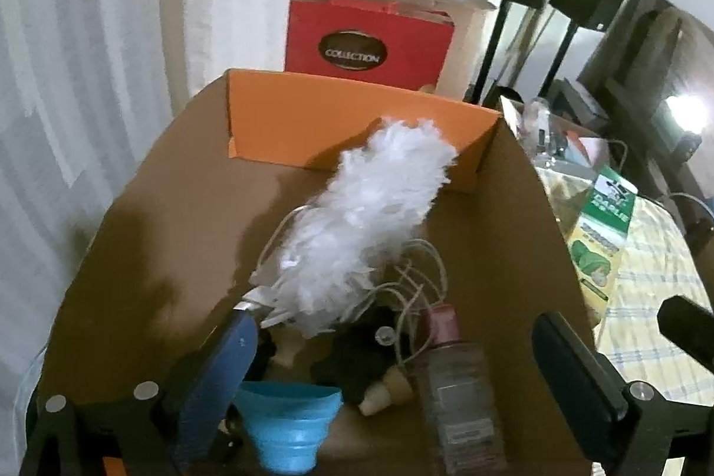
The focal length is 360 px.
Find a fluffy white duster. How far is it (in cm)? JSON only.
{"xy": [381, 193], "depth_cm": 23.4}
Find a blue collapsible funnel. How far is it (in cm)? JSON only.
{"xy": [286, 419], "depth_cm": 14.7}
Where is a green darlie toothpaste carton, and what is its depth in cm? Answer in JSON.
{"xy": [601, 230], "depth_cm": 30.1}
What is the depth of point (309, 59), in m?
0.587
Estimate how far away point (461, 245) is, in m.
0.305
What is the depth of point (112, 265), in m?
0.153
